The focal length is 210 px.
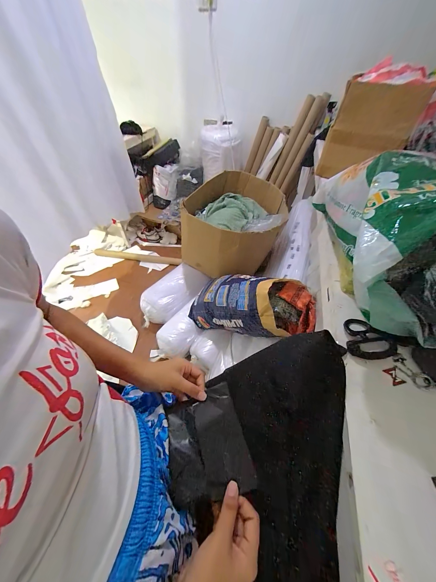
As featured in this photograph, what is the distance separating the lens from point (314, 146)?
1319mm

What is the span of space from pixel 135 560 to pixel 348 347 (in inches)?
17.25

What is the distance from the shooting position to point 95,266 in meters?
1.786

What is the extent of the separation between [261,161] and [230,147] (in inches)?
13.51

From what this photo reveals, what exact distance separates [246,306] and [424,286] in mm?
576

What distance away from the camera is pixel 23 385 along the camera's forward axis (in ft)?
0.501

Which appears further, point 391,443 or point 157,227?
point 157,227

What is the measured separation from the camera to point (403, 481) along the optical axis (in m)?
0.294

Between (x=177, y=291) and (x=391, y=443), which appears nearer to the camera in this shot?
(x=391, y=443)

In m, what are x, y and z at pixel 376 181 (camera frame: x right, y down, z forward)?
(0.301, -0.208, 0.390)

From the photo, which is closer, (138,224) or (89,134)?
(89,134)

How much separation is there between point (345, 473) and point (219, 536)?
199mm

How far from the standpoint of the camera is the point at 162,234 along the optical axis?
1.989m

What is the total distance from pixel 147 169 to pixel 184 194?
394 mm

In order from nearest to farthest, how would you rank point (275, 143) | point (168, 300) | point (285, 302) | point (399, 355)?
point (399, 355) → point (285, 302) → point (168, 300) → point (275, 143)

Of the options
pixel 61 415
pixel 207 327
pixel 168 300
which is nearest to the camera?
pixel 61 415

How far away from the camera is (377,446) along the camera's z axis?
322mm

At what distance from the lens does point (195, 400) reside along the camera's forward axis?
347mm

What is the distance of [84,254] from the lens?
187.2 cm

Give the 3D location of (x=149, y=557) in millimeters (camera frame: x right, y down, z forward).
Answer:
(-74, 286, 220)

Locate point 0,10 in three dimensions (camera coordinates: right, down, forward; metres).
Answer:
(-0.884, -1.140, 0.834)

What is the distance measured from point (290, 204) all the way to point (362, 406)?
5.357 ft

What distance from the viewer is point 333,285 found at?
554 mm
